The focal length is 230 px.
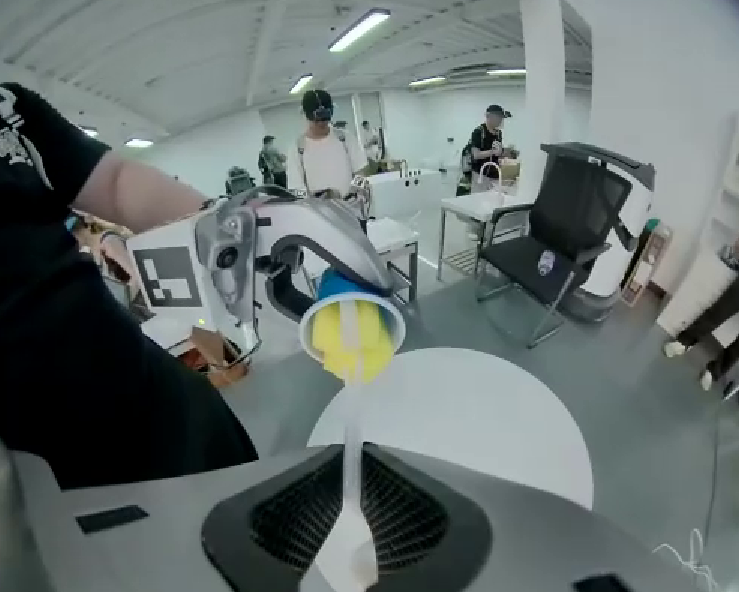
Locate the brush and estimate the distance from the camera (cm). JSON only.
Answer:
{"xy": [353, 438], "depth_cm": 10.3}

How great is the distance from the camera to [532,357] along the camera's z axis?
1144 millimetres

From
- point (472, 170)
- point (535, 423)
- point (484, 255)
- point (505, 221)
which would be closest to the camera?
point (535, 423)

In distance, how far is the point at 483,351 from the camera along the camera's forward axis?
122.9cm

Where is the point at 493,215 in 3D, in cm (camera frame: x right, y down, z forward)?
(68.4, -46.2, 116.8)

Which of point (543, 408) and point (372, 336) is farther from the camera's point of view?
point (543, 408)

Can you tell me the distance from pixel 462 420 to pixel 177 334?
118.8cm

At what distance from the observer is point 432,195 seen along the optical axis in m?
4.034

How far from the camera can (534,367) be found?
109.4cm

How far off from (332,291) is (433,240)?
2742 millimetres

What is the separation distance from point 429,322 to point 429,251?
1.231 meters

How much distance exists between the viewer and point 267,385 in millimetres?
1242

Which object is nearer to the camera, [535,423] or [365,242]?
[365,242]

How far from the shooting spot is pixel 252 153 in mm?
4343

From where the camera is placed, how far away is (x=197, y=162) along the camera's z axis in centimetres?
385.5

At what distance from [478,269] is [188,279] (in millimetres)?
2006

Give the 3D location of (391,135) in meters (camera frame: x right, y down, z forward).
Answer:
(0.643, -4.413, 5.706)

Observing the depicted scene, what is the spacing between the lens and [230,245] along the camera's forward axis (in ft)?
0.465
